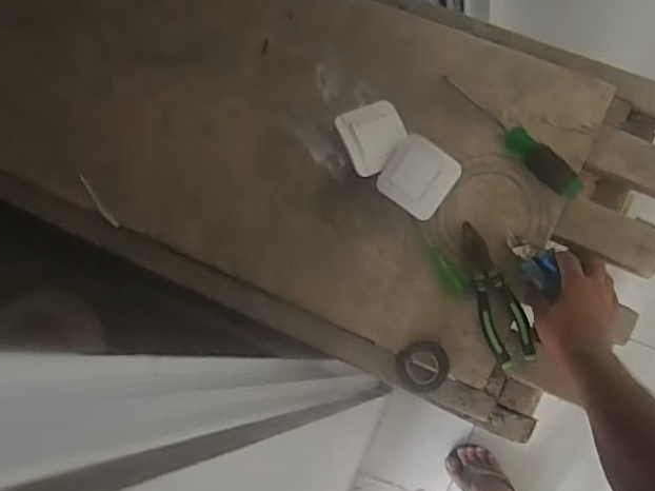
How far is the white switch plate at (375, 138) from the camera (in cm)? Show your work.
Opposite edges: (350, 109), (379, 173)
Physical size parallel to the image plane ≈ 8.5 cm
Size in the image = sqrt((379 - 350)^2 + (173 - 109)^2) = 70 px
Focal length ≈ 600 px
Distance = focal length * physical size / size in the image = 600 * 8.5 / 70 = 72.9 cm
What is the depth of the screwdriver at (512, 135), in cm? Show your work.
Opposite edges: (445, 77), (576, 196)
Physical size parallel to the image plane ≈ 21.2 cm
Size in the image = sqrt((576 - 445)^2 + (196 - 77)^2) = 177 px
Distance = focal length * physical size / size in the image = 600 * 21.2 / 177 = 71.9 cm
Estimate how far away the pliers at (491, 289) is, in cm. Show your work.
Opposite edges: (461, 229), (511, 362)
Physical size parallel to the image plane ≈ 16.7 cm
Size in the image = sqrt((511 - 461)^2 + (362 - 229)^2) = 142 px
Distance = focal length * physical size / size in the image = 600 * 16.7 / 142 = 70.6 cm
